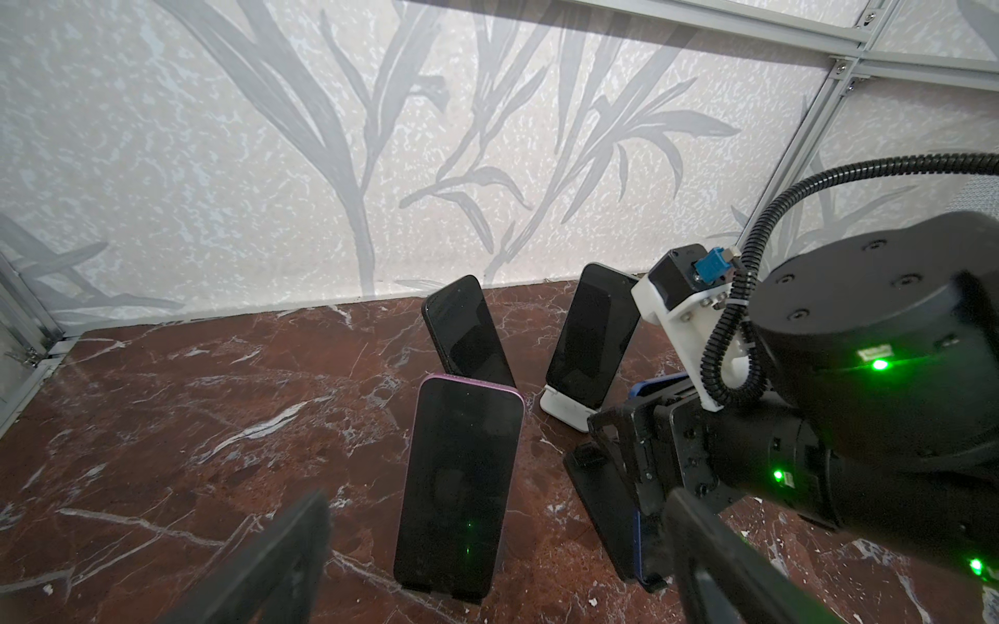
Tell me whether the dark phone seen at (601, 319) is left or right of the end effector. right
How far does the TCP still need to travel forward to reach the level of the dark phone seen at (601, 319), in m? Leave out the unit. 0.266
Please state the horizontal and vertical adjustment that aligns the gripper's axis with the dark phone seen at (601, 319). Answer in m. right by 0.111 / down by 0.089
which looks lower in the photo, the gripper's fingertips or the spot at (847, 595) the spot at (847, 595)
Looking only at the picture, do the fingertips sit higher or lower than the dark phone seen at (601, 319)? lower
